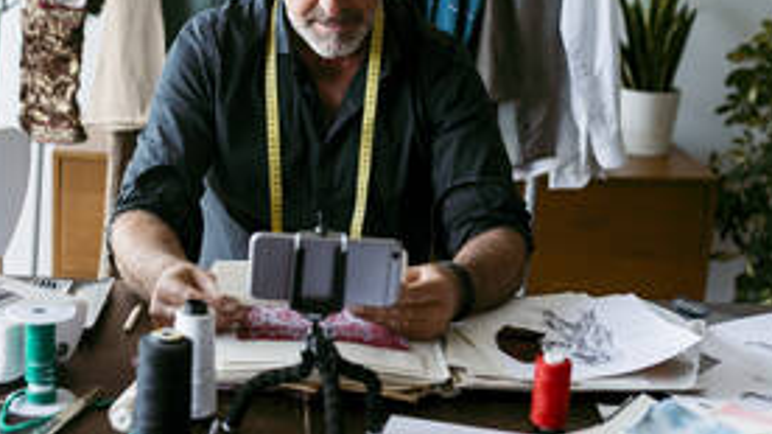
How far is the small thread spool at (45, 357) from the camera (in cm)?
129.4
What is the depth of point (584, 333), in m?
1.501
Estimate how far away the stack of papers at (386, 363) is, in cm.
137.7
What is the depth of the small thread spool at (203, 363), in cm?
125.5
